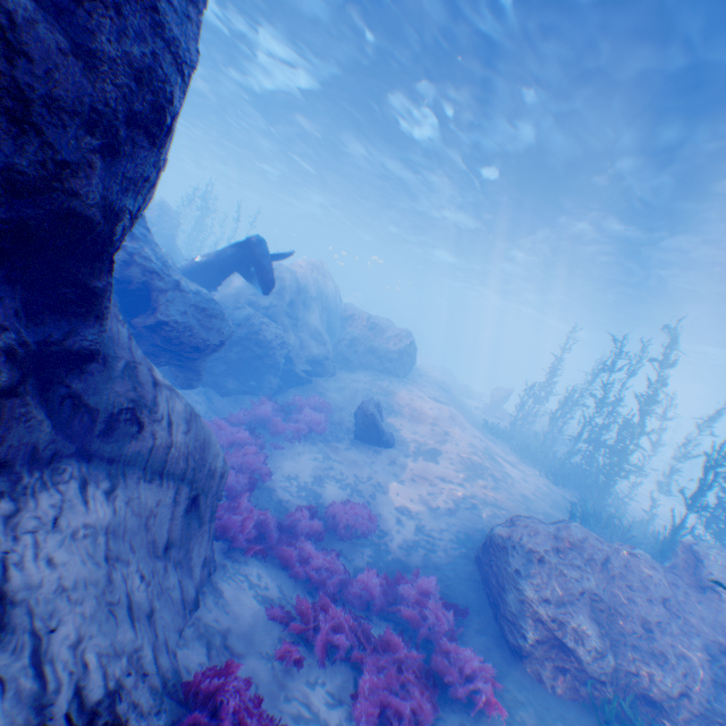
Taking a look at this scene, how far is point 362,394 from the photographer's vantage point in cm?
1753

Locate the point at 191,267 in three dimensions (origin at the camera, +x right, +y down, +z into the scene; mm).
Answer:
(-6584, -3672, 13906)

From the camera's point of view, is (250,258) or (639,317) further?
(639,317)

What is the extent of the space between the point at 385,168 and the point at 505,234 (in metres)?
9.65

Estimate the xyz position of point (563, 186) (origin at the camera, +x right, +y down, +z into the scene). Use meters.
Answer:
(9.49, -8.36, 17.20)

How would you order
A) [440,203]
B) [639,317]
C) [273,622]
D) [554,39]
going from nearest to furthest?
1. [273,622]
2. [554,39]
3. [440,203]
4. [639,317]

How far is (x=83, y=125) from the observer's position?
252 centimetres

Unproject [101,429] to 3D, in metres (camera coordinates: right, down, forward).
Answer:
(-2.97, 0.75, 4.12)

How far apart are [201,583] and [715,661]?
942cm

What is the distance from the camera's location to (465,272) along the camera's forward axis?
4250 cm

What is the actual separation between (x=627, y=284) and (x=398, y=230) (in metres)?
20.8

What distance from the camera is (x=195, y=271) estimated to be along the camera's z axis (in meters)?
13.8

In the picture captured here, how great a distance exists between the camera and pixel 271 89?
2031 cm

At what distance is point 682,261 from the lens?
1908 cm

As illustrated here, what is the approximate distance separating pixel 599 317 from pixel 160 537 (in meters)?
41.4

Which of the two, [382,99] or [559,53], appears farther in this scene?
[382,99]

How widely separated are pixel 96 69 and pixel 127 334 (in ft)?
10.1

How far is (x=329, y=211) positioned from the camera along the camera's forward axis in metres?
42.5

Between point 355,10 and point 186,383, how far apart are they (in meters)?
13.9

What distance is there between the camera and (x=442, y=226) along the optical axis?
30.1 m

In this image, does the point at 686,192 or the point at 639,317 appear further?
the point at 639,317

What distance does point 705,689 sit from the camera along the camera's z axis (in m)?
6.49

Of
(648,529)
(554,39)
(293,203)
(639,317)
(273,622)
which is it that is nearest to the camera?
(273,622)
